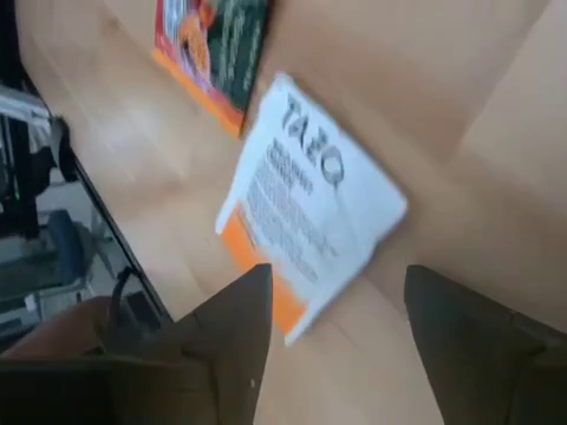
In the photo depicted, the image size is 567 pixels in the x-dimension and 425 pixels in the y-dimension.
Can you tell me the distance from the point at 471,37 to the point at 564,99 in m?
0.02

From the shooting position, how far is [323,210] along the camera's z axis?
0.12 metres

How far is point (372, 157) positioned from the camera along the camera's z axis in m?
0.11

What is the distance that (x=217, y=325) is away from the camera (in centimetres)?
6.8

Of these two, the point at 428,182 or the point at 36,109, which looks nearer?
the point at 428,182

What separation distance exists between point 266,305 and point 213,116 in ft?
0.35

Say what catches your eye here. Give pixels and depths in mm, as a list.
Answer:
- mainly white sachet [311, 202]: 127 mm

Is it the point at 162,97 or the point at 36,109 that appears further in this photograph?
the point at 36,109

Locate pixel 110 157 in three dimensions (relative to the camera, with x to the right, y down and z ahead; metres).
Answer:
(-0.126, -0.040, 0.288)

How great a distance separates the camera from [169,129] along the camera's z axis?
0.20 meters

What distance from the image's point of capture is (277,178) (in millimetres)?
138

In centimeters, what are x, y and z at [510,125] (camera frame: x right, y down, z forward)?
(4.9, -1.9, 7.9)

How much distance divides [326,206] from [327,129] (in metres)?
0.02

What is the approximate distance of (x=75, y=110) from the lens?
0.33 m

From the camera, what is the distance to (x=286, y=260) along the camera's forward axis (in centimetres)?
14.2

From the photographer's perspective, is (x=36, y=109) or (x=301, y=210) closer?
(x=301, y=210)

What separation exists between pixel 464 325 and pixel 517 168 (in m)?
0.04

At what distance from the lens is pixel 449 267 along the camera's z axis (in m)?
0.10
